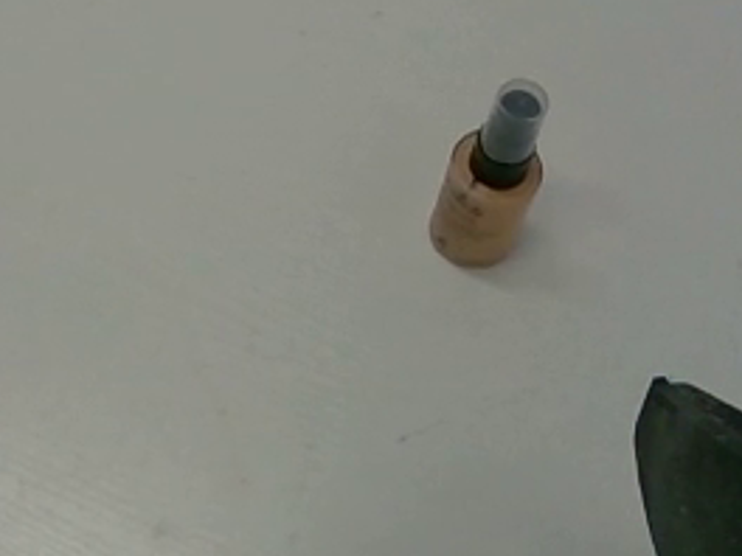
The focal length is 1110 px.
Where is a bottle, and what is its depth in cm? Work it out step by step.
Position in the image: (493, 169)
Edges: (451, 154), (536, 191)
Size in pixels = √((536 − 451)² + (191 − 154)²) = 93 px
True size ≈ 3.5 cm
Depth = focal length × true size ÷ size in pixels = 1110 × 3.5 ÷ 93 = 41.8 cm
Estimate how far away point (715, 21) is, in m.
0.542
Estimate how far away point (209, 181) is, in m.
0.476
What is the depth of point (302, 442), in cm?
42.2
